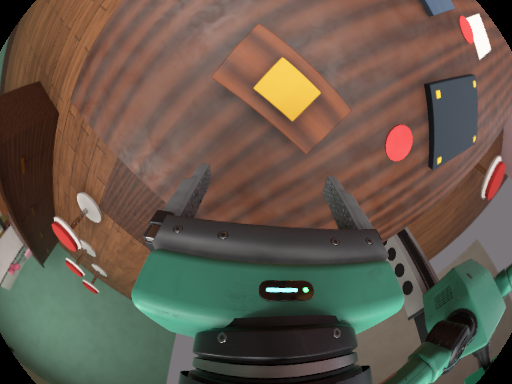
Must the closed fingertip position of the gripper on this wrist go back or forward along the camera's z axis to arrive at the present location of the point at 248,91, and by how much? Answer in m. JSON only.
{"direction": "forward", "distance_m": 0.021}

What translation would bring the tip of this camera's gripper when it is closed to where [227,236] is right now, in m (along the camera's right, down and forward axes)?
(-0.024, 0.032, -0.092)

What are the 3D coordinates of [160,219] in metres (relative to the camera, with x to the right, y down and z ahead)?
(-0.053, 0.015, 0.087)

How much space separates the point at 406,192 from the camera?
29.0 cm

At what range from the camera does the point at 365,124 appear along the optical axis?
0.224 m

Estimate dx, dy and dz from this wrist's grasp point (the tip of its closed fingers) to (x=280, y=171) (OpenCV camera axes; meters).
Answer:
(0.027, -0.020, 0.114)

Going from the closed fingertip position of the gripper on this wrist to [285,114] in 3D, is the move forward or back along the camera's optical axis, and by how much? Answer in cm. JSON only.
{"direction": "forward", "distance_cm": 2.1}

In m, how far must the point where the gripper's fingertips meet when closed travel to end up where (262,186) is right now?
0.131

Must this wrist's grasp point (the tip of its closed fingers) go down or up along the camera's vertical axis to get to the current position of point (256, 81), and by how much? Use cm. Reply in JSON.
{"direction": "up", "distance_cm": 11.6}

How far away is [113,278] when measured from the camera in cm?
261.9

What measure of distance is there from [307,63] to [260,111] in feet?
0.277

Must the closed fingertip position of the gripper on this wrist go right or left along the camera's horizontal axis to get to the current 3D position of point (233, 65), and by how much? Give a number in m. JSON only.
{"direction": "left", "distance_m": 0.038}

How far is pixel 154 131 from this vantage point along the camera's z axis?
0.241m

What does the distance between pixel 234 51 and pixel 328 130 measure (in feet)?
0.502

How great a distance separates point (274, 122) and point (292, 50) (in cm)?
9.5

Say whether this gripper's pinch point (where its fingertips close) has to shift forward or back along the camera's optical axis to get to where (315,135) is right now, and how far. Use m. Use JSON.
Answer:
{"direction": "forward", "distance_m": 0.048}

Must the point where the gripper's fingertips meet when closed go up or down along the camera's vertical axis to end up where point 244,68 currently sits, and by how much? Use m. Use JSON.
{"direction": "up", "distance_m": 0.130}

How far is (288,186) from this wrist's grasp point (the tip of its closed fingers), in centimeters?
13.6

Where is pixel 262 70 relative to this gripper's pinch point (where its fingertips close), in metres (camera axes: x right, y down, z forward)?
(-0.005, -0.127, 0.006)

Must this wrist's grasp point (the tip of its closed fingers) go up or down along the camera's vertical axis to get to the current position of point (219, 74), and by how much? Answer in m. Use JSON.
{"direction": "up", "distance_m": 0.126}
